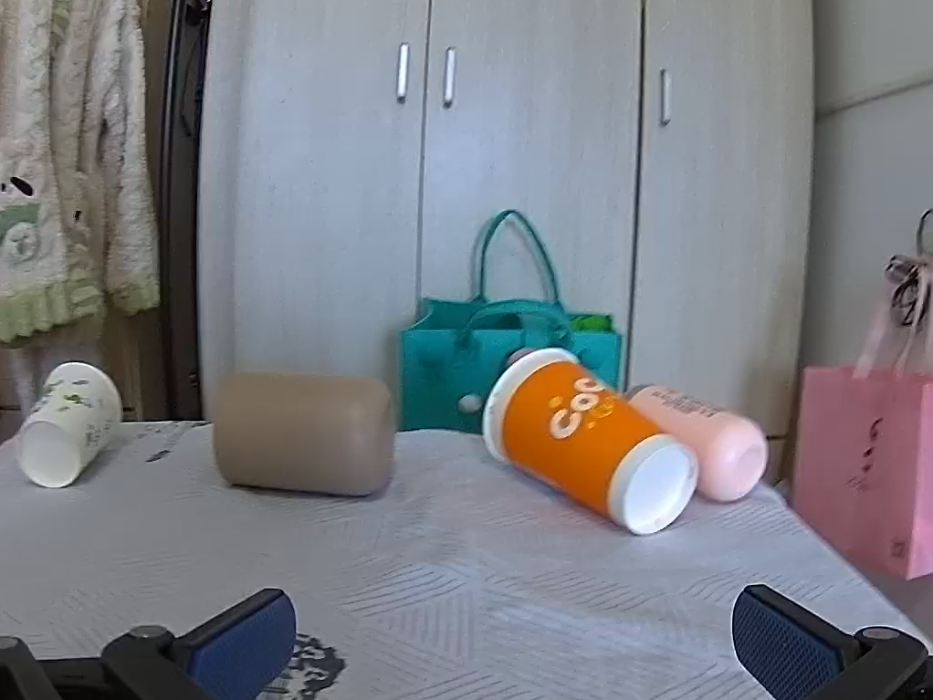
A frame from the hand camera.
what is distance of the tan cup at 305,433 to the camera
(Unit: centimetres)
39.5 cm.
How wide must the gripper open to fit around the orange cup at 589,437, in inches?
2.8 in.
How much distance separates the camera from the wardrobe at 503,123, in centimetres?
99.0 cm.
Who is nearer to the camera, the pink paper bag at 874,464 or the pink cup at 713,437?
The pink cup.
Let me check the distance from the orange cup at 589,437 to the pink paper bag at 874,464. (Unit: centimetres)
65.7 cm.
